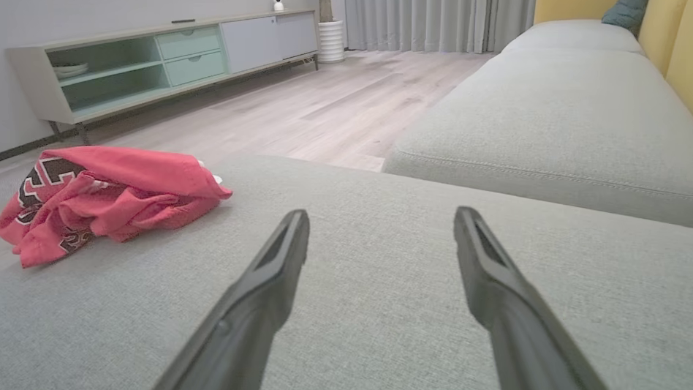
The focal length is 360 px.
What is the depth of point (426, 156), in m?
0.64
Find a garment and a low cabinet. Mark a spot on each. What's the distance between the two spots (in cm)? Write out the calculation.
Garment: pixel (102, 197), depth ≈ 37.1 cm
Low cabinet: pixel (156, 64), depth ≈ 201.1 cm
Difference across the image ≈ 120.1 cm
Depth difference = 201.1 − 37.1 = 164.0 cm
Straight-line distance = √(difference across the image² + depth difference²) = √(120.1² + 164.0²) = 203.3 cm
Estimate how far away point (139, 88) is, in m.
2.10
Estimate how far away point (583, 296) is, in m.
0.27
